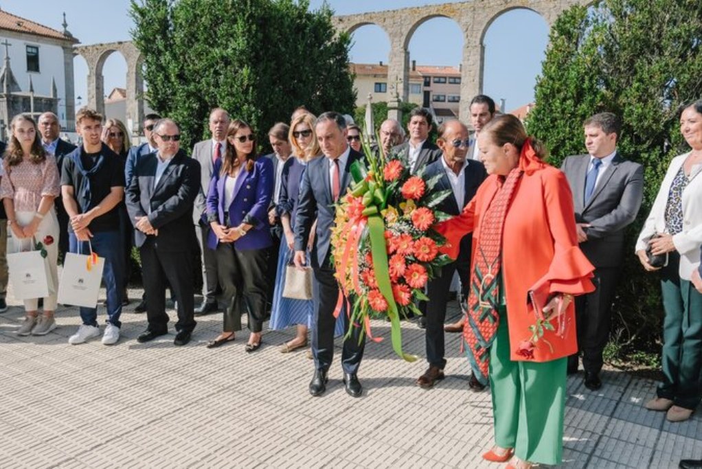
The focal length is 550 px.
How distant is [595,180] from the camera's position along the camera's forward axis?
14.1ft

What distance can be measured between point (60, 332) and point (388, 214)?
4287 mm

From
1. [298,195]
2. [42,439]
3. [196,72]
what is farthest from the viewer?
[196,72]

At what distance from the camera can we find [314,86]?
816 centimetres

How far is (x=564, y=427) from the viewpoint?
3754 mm

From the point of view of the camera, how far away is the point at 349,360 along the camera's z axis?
4.37 meters

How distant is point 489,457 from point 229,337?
302 centimetres

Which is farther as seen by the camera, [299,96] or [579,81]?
[299,96]

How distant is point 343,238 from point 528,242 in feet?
3.79

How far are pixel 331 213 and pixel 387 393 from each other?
4.85 ft

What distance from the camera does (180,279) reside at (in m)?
5.39

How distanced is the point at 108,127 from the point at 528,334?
19.0 ft

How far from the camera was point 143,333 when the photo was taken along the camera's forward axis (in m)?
5.66

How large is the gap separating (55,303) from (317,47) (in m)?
4.98

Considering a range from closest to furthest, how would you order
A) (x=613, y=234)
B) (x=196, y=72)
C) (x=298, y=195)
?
1. (x=613, y=234)
2. (x=298, y=195)
3. (x=196, y=72)

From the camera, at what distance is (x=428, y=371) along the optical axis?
4.49m

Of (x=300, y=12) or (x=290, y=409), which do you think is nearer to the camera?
(x=290, y=409)

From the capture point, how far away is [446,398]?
13.9ft

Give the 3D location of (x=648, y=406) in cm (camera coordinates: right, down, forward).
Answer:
(218, 126, 406)

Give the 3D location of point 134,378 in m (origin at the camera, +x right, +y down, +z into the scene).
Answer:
(-1.79, 1.19, 4.59)

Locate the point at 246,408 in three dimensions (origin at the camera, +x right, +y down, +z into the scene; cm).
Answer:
(-76, 127, 402)

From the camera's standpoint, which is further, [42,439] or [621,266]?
[621,266]

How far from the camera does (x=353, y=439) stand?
3.59 m
